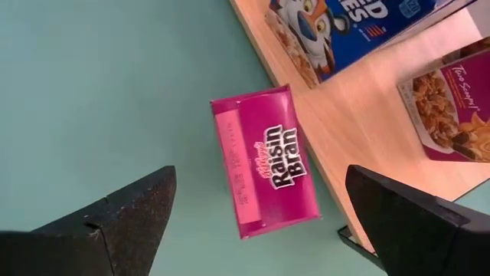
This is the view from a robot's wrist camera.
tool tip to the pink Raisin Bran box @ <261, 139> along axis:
32 mm.
